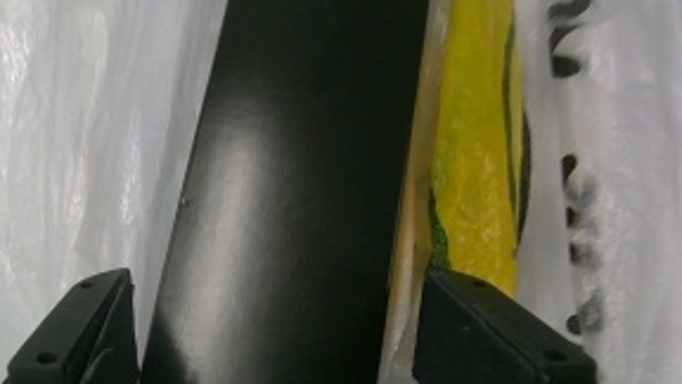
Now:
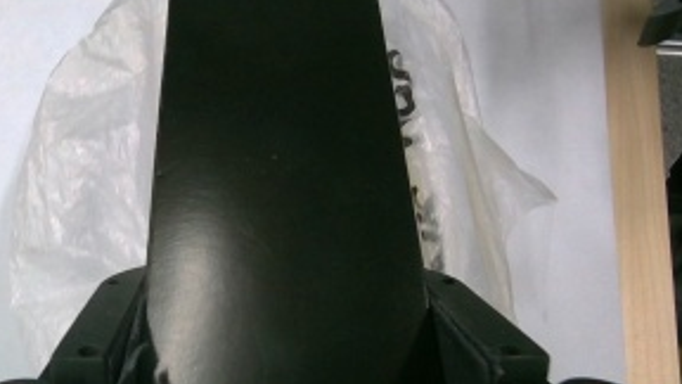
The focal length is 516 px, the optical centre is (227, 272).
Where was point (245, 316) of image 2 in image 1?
moved
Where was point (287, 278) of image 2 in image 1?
moved
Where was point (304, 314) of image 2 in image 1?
moved
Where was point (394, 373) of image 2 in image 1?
moved
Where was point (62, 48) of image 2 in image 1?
out of view
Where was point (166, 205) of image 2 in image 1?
moved
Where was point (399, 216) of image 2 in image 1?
moved
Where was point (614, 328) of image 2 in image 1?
out of view
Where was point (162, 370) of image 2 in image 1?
moved
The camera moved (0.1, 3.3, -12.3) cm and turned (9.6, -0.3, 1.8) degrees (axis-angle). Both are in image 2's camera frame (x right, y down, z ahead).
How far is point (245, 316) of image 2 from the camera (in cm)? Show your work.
Match in image 1: it moved, so can't triangulate
Depth ≈ 9.1 cm
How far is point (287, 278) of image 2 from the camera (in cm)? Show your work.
Match in image 1: it moved, so can't triangulate
Depth ≈ 9.4 cm
